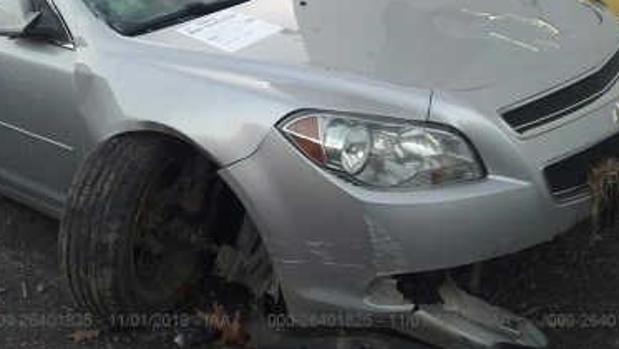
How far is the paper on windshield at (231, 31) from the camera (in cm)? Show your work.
Edge pixels: (179, 32), (282, 27)
Physical size ~ 36.8 cm
Size in the image = sqrt((282 - 179)**2 + (32 - 27)**2) = 103 px
Focal length ~ 760 px
Distance from the camera = focal length * physical size / size in the image = 760 * 36.8 / 103 = 271.5 cm
